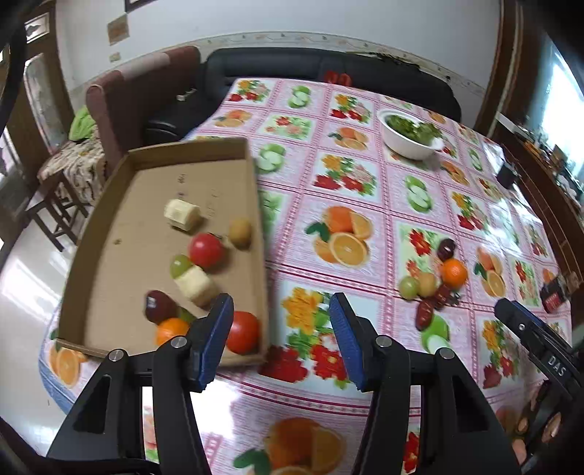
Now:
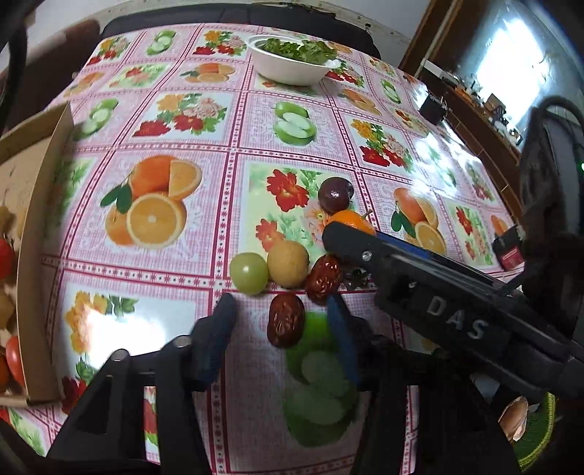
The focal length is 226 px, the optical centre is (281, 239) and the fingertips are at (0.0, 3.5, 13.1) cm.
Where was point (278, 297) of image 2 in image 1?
[420, 304]
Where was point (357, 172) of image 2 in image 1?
[456, 234]
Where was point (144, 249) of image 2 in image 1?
[346, 267]
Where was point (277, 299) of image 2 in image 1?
[420, 305]
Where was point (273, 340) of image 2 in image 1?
[418, 326]
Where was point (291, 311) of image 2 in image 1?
[427, 312]
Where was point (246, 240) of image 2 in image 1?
[403, 270]
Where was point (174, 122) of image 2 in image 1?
[342, 182]
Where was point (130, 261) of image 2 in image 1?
[337, 273]
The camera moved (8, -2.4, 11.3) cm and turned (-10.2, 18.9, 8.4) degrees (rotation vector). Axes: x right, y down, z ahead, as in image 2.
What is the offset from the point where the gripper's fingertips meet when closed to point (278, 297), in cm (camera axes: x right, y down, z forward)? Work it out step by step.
In image 1: (420, 304)
Lens distortion: too large to triangulate
Estimated depth ≈ 12.1 cm
Right of the camera = (x - centre x) × depth / focal length = (278 - 281) × 12.1 / 226 = -0.2 cm
Down from the camera = (y - centre y) × depth / focal length = (297 - 239) × 12.1 / 226 = 3.1 cm
Offset = (right, down, depth) - fingertips = (-0.2, 3.1, 12.1) - (0.0, 3.5, 13.1) = (-0.2, -0.4, -1.0) cm
Would the fingertips close on that exact spot? yes
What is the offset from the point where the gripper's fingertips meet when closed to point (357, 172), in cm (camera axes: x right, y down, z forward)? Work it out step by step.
In image 1: (456, 234)
Lens distortion: too large to triangulate
Estimated depth ≈ 21.2 cm
Right of the camera ≈ 7.8 cm
Down from the camera ≈ -6.8 cm
Offset = (right, down, depth) - fingertips = (7.8, -6.8, 21.2) - (0.0, 3.5, 13.1) = (7.8, -10.3, 8.1) cm
Would the fingertips close on that exact spot? no
